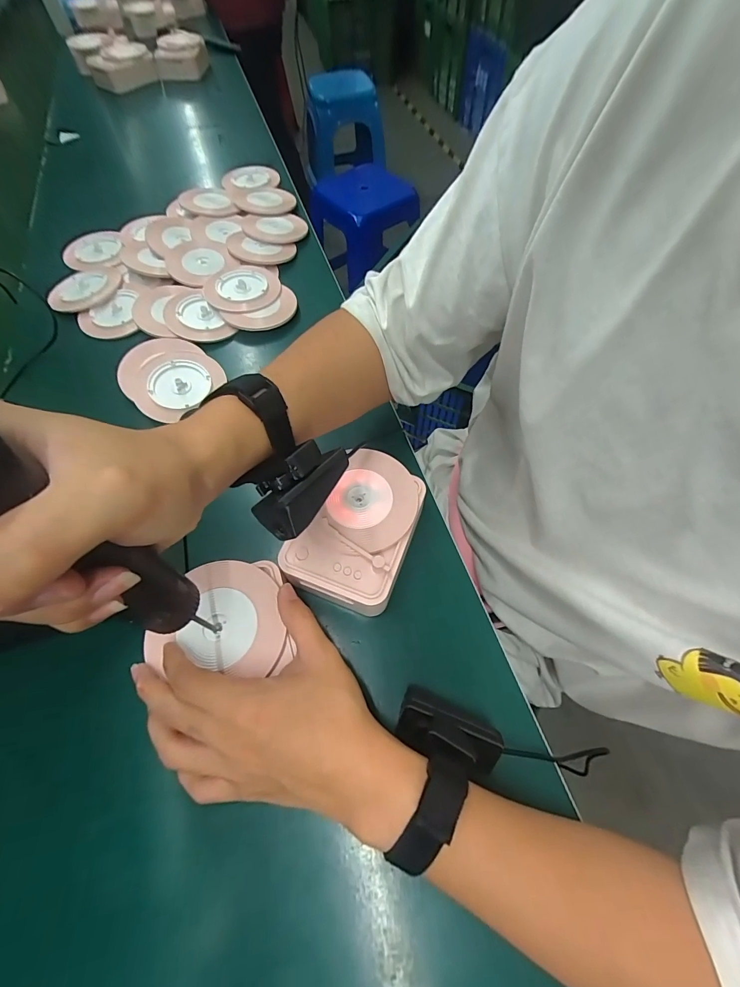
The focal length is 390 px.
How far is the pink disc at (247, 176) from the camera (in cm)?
71.0
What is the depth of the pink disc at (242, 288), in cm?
53.9
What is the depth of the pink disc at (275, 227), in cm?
62.3
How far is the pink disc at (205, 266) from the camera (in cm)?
56.7
